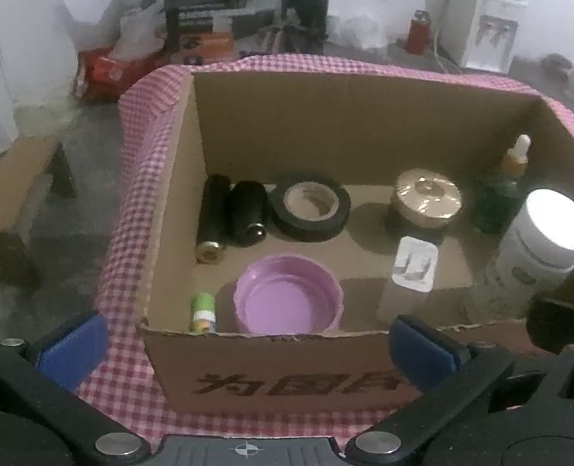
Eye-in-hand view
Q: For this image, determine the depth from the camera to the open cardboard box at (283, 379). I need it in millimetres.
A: 204 millimetres.
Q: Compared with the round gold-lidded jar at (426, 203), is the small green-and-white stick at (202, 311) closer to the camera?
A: Yes.
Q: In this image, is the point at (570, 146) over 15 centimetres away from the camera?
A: Yes.
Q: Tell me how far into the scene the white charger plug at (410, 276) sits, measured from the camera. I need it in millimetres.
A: 265 millimetres.
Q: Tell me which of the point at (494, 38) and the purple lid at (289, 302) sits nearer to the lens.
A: The purple lid at (289, 302).
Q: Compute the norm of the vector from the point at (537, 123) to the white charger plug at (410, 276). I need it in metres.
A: 0.195 metres.
